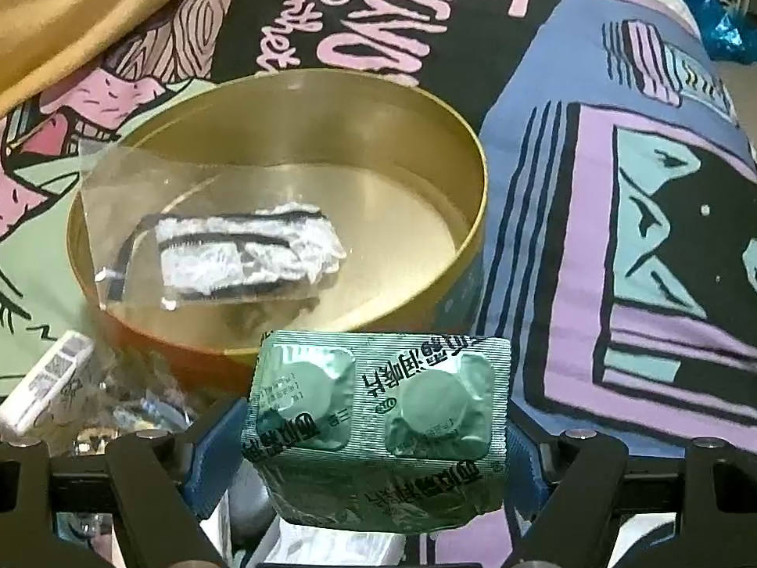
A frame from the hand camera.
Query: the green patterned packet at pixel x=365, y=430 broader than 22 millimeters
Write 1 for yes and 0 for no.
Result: 1
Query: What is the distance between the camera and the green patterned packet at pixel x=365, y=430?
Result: 109 millimeters, roughly.
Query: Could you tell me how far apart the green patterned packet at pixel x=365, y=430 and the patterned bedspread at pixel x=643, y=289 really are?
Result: Roughly 338 millimeters in a straight line.
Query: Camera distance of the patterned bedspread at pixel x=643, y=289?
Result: Looks like 383 millimeters.
